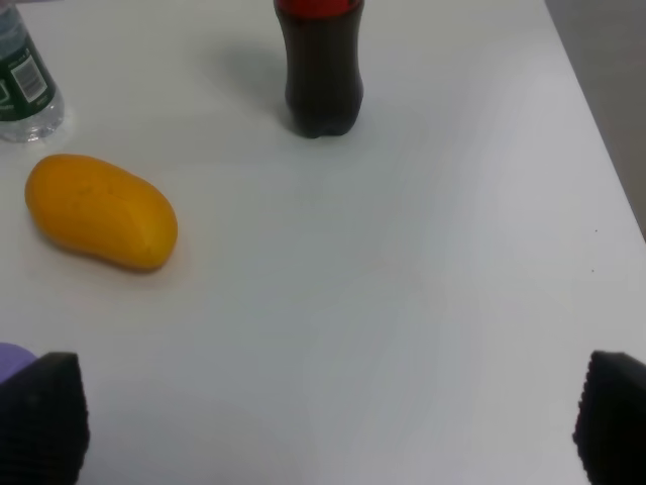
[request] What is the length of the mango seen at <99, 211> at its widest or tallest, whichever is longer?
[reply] roughly 0.106 m
